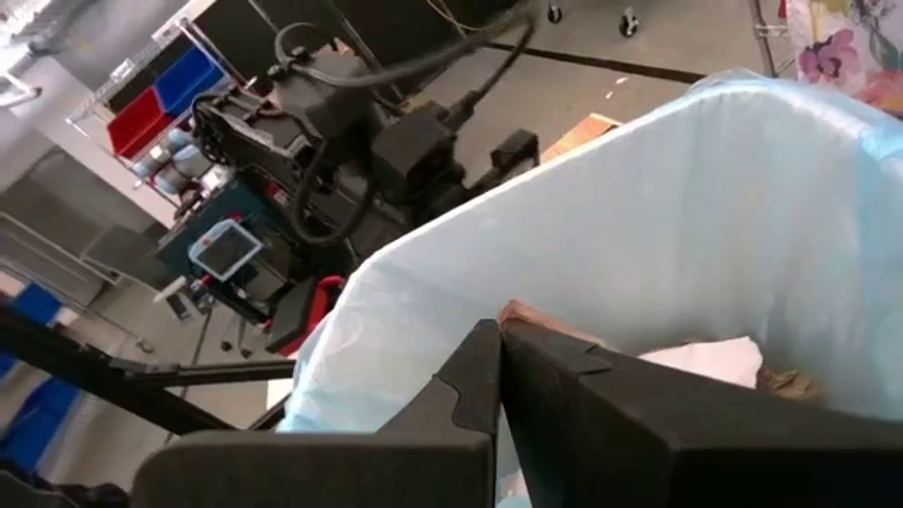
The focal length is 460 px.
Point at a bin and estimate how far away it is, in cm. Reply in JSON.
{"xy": [192, 75], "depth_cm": 353.3}
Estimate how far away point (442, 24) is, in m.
4.336
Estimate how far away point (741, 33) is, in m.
2.138
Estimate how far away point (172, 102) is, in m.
3.481
